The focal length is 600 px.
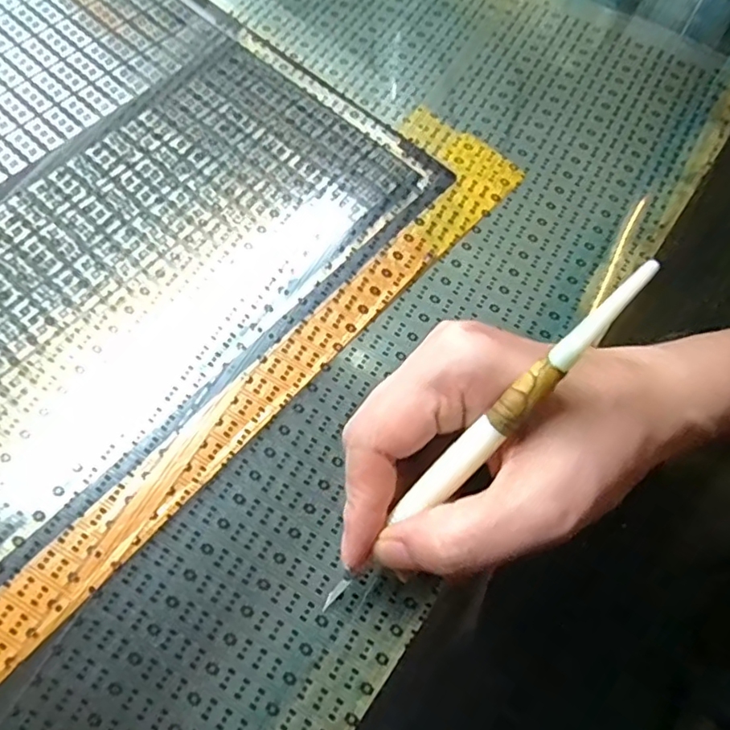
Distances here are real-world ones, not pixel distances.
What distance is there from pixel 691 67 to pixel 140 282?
0.995ft

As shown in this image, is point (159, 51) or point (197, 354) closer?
point (197, 354)

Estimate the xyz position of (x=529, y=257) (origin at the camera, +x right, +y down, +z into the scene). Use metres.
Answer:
(0.074, -0.048, 0.270)

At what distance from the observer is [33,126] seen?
289 millimetres

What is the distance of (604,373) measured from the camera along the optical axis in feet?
0.64

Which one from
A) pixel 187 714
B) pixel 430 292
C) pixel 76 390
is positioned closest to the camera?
pixel 187 714

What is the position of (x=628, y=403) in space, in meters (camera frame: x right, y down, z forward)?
(0.081, 0.012, 0.186)

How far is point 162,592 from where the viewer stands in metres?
0.21

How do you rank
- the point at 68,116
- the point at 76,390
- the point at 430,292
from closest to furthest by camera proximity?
the point at 76,390 → the point at 430,292 → the point at 68,116

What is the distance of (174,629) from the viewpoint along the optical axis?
20.5 cm

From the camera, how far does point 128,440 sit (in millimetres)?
227

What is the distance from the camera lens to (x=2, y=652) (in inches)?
7.80

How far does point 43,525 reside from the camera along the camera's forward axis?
21.3 centimetres

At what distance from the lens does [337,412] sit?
0.24 metres

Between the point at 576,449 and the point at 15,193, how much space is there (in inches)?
10.23

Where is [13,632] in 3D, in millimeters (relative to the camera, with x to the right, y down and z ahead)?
(-117, 89, 200)

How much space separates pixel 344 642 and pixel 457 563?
2.43 inches

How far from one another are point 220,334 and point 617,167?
204 millimetres

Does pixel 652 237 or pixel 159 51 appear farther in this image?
pixel 159 51

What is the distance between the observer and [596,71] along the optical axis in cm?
31.5

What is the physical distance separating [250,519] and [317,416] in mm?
46

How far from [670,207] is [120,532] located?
0.917ft
